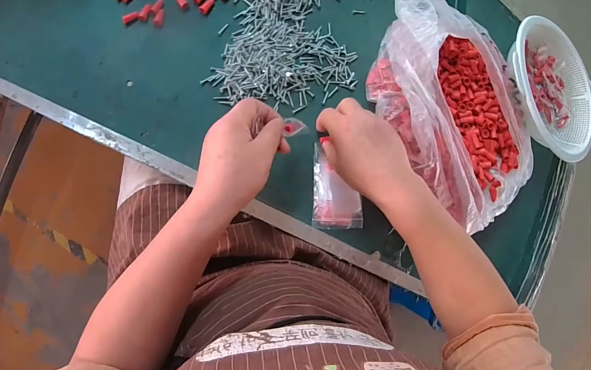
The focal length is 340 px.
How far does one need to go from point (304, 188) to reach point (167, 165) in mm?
173

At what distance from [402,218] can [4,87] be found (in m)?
0.545

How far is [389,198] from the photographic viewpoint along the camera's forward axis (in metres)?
0.331

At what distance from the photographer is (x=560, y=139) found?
1.797 ft

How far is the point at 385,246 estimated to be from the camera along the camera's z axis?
459 mm

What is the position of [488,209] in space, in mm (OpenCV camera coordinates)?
(289, 29, 451)

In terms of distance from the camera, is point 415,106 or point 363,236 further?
point 363,236

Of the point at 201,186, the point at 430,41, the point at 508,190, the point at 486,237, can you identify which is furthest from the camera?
the point at 486,237

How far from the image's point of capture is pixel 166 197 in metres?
0.410

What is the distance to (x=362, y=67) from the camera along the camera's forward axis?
0.455 m

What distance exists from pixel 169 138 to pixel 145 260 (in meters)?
0.176

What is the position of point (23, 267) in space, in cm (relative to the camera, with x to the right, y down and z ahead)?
(-100.7, 28.1, 94.9)

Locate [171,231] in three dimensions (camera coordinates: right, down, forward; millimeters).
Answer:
(-104, 38, 274)

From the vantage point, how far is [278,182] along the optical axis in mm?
425

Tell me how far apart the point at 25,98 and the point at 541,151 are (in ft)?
2.872

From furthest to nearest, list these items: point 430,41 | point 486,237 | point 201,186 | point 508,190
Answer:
point 486,237, point 508,190, point 430,41, point 201,186

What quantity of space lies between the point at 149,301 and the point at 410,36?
1.346 feet

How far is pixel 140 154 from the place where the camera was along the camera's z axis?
387 millimetres

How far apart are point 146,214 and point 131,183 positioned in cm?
6.9

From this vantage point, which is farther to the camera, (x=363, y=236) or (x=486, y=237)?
(x=486, y=237)

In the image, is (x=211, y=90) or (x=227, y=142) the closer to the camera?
(x=227, y=142)

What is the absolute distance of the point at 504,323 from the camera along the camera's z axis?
0.897ft

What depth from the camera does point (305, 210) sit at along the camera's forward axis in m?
0.436
